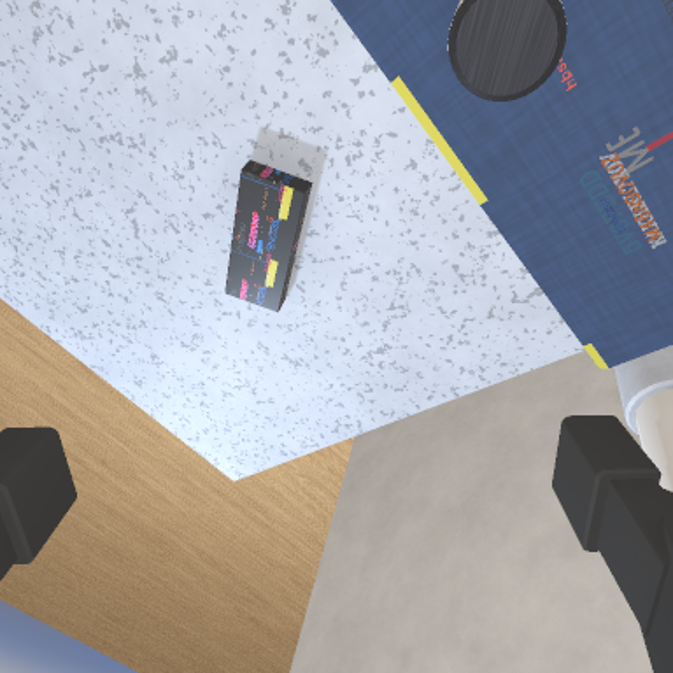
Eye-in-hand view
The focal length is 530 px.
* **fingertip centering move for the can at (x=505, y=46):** 7.6 cm to the right and 8.3 cm up
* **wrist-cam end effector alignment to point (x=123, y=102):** 18.7 cm to the left and 5.8 cm up
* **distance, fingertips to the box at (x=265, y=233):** 39.6 cm
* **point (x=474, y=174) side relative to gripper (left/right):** right
